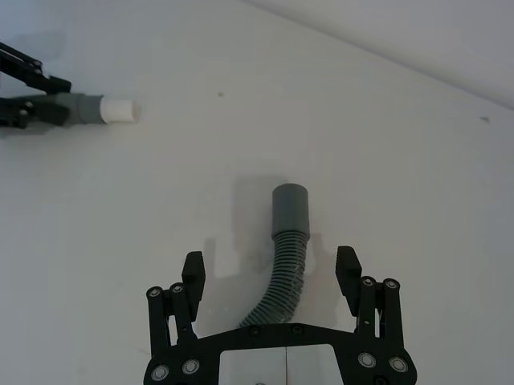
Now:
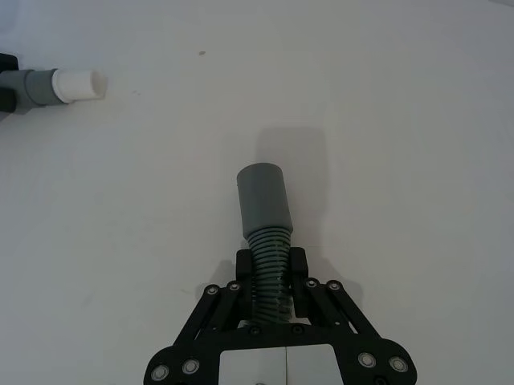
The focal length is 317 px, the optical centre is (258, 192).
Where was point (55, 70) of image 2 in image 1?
[103, 96]
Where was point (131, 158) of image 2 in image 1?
[160, 173]
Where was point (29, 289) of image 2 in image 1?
[70, 272]
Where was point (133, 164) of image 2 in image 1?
[162, 178]
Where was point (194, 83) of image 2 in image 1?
[215, 118]
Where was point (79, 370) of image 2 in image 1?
[112, 338]
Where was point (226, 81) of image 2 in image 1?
[241, 120]
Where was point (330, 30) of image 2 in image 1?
[324, 90]
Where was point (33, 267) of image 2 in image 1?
[74, 254]
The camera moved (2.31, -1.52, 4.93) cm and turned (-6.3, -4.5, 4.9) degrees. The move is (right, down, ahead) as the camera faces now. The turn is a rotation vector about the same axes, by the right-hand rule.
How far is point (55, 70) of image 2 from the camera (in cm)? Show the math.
Match in image 1: (103, 96)
Lens distortion: small
With the camera's turn undone = (103, 96) rotated by (6.3, 4.5, -4.9) degrees = (119, 74)
Shift in x = 119 - 55 = 64 px
Pixels from centre = 119 - 258 = -139 px
Depth = (focal length × move right - pixels from centre × move ahead) / shift = (317 × 2.31 - (-139) × 4.93) / 64 = (732.27 - (-685.27)) / 64 = 1417.54 / 64 = 22.1 cm
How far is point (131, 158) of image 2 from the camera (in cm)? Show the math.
Match in image 1: (160, 173)
Lens distortion: small
With the camera's turn undone = (160, 173) rotated by (6.3, 4.5, -4.9) degrees = (183, 146)
Shift in x = 183 - 131 = 52 px
Pixels from centre = 183 - 258 = -75 px
Depth = (focal length × move right - pixels from centre × move ahead) / shift = (317 × 2.31 - (-75) × 4.93) / 52 = (732.27 - (-369.75)) / 52 = 1102.02 / 52 = 21.2 cm
